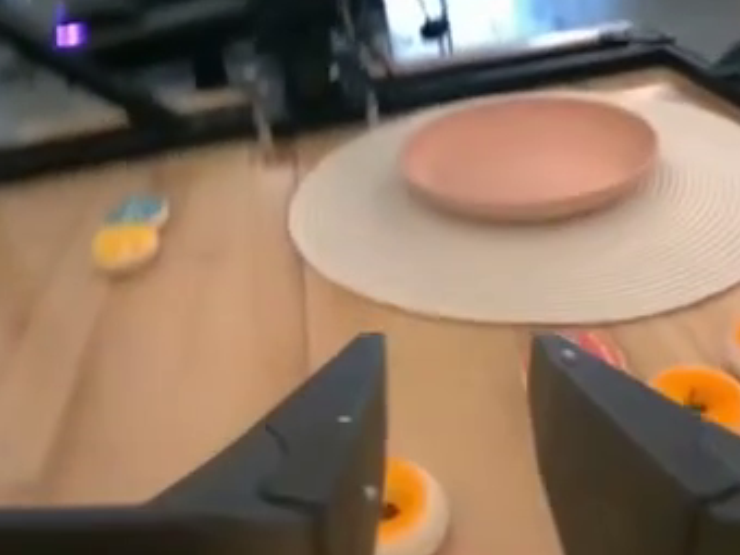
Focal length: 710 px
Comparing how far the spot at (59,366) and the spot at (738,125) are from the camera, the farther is the spot at (738,125).
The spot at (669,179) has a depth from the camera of 497mm.
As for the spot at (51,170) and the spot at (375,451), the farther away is the spot at (51,170).
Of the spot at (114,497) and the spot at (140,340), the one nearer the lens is the spot at (114,497).
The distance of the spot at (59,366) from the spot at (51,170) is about 336mm.
